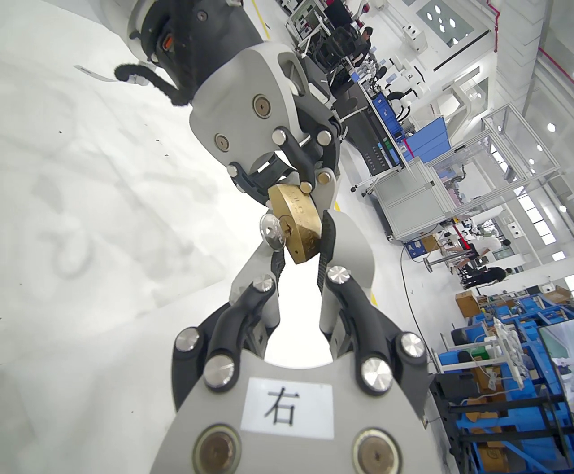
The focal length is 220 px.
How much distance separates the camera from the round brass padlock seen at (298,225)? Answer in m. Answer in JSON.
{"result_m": 0.120}

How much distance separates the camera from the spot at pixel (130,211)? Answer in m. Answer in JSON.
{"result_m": 0.216}

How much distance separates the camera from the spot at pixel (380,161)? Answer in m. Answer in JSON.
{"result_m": 2.769}

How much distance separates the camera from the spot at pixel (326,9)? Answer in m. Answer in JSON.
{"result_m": 3.754}

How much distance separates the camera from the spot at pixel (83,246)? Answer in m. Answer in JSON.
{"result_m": 0.176}

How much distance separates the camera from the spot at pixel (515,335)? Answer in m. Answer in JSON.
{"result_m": 2.177}

